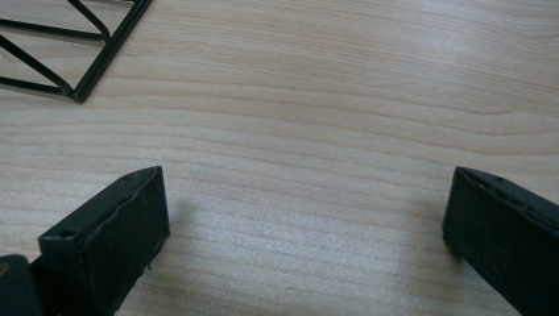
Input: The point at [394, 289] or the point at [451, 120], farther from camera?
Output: the point at [451, 120]
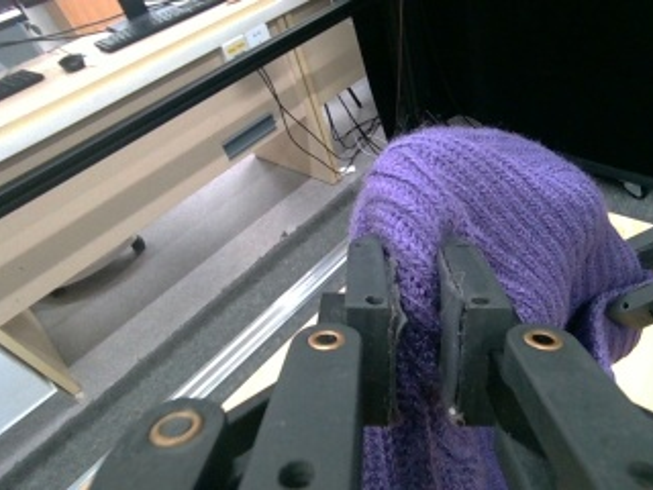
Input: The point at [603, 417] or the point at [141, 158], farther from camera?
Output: the point at [141, 158]
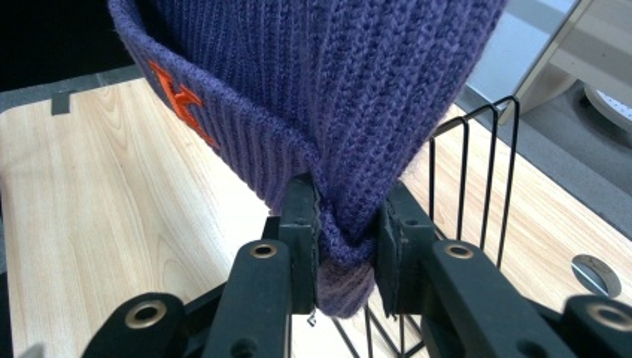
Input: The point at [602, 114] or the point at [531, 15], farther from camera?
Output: the point at [602, 114]
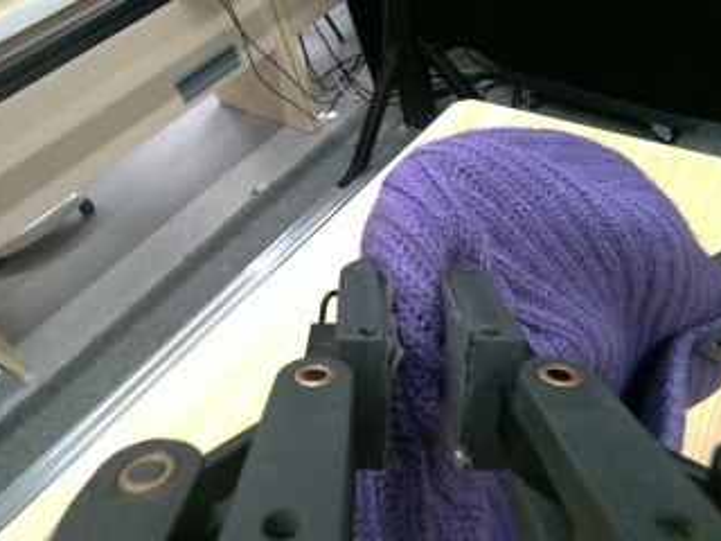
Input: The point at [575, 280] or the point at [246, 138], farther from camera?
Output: the point at [246, 138]
